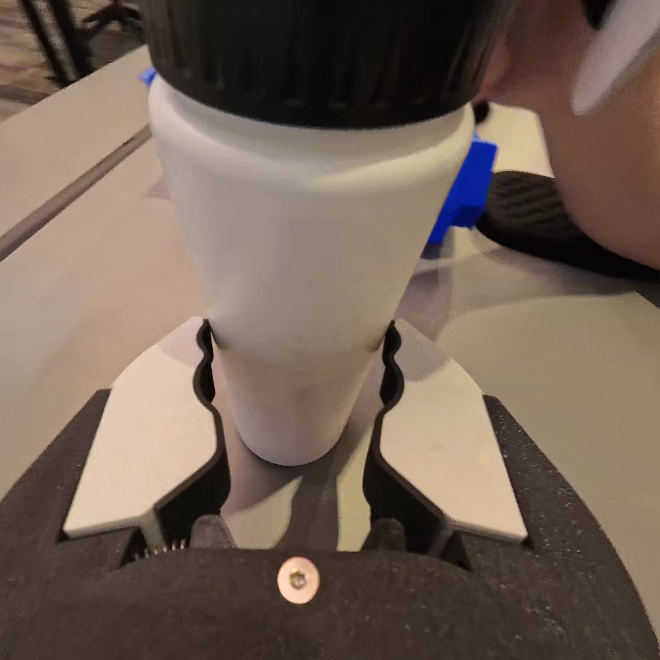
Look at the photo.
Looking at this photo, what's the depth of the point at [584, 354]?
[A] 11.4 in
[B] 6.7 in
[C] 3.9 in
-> [A]
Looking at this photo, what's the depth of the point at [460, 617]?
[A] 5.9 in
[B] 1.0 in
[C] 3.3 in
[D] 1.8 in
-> [D]
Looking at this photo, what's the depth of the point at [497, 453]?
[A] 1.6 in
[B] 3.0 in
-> [B]
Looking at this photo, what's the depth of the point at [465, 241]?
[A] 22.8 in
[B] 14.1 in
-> [B]
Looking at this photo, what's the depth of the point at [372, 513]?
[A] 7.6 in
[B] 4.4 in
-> [A]
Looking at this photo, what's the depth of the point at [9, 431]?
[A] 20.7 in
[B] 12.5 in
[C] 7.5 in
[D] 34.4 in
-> [C]
